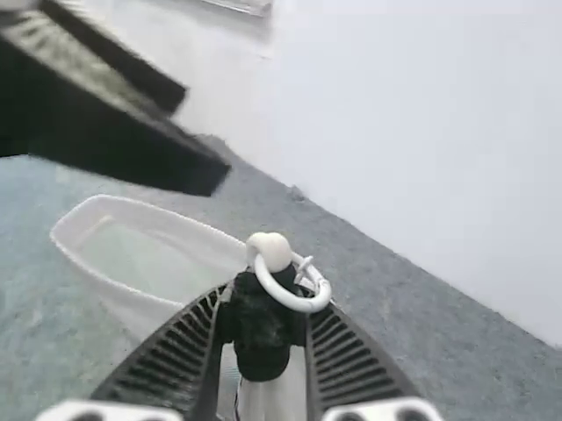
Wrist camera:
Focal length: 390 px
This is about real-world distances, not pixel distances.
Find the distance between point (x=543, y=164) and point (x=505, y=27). 5.9 in
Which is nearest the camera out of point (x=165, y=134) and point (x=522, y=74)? Point (x=165, y=134)
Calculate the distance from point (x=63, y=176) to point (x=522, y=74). 21.7 in
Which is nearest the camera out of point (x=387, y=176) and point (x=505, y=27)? Point (x=505, y=27)
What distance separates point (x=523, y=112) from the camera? 16.5 in
